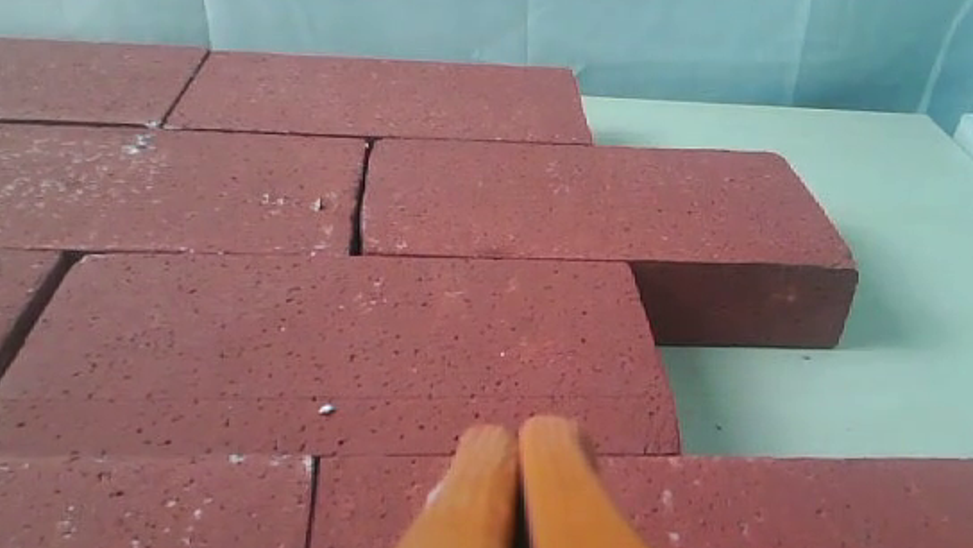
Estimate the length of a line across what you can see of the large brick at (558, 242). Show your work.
True size ≈ 23.2 cm
Edge pixels: (363, 235), (851, 253)
Size in the image = √((851 - 363)² + (253 - 235)²) = 488 px
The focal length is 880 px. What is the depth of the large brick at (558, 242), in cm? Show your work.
Distance = focal length × true size / size in the image = 880 × 23.2 / 488 = 41.8 cm
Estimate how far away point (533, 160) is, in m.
0.48
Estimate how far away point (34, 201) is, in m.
0.41
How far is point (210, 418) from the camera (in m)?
0.30
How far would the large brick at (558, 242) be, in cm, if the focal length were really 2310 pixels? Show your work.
Distance = focal length × true size / size in the image = 2310 × 23.2 / 488 = 109.8 cm
